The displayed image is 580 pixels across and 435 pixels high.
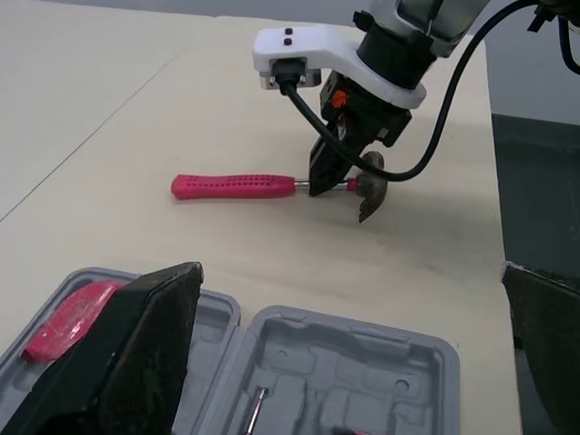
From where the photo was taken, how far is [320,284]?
29.8cm

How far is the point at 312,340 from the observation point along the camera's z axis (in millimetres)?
254

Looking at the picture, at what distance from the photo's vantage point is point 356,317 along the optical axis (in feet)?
0.909

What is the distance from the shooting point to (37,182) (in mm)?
394

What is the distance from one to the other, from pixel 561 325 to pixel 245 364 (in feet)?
0.615

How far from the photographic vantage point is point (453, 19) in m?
0.251

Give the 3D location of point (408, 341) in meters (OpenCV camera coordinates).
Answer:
(0.067, 0.071, 0.241)

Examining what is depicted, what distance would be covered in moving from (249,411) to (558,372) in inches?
6.99

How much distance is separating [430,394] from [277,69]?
8.30 inches

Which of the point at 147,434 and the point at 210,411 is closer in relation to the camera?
the point at 147,434

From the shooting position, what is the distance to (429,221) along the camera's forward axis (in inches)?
13.32

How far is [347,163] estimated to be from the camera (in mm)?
330

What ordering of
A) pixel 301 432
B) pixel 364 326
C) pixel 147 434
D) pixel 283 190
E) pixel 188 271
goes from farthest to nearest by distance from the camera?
pixel 283 190
pixel 364 326
pixel 301 432
pixel 188 271
pixel 147 434

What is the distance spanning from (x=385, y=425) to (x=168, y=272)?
0.544 ft

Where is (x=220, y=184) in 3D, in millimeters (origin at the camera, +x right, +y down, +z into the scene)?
(-57, -27, 363)

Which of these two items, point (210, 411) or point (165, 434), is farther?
point (210, 411)

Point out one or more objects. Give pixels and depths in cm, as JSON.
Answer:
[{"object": "hammer", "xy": [233, 186], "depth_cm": 36.2}]

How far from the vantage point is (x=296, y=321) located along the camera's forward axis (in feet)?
0.837
